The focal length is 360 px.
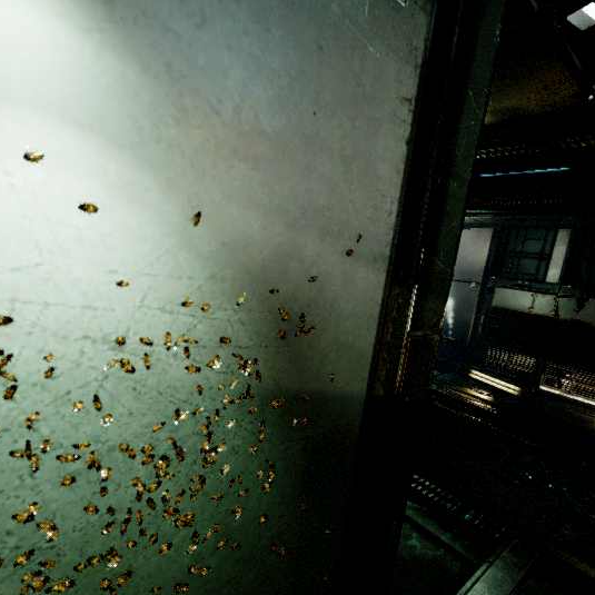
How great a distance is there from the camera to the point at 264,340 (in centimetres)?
100

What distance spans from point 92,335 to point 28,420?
0.20 meters

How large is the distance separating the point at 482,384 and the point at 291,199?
10.4 meters

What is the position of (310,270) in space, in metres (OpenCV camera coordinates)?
(0.04, -0.08, 1.07)

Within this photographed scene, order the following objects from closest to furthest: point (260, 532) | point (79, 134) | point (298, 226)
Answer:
point (79, 134) → point (298, 226) → point (260, 532)

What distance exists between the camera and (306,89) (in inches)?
37.6

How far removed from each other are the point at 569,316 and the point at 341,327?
1113cm

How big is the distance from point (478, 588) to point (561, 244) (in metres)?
9.58

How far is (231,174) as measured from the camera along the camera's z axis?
0.85 m

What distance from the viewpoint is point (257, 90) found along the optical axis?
2.82ft

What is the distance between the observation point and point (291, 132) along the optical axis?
946mm

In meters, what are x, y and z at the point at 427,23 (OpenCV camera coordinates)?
(0.41, -0.88, 1.23)

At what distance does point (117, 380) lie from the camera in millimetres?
744

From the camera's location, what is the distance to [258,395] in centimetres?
102

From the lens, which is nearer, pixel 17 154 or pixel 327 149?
pixel 17 154

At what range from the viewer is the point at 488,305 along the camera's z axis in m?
11.3

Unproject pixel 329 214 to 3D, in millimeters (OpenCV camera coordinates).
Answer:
(93, -245, 1085)

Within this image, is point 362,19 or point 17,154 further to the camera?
point 362,19

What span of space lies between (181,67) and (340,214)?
567 mm

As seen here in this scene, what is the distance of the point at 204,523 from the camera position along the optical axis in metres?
0.96

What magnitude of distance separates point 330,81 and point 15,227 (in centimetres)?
84

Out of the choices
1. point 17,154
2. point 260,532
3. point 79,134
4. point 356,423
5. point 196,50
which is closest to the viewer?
point 17,154

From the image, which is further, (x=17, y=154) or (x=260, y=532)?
(x=260, y=532)
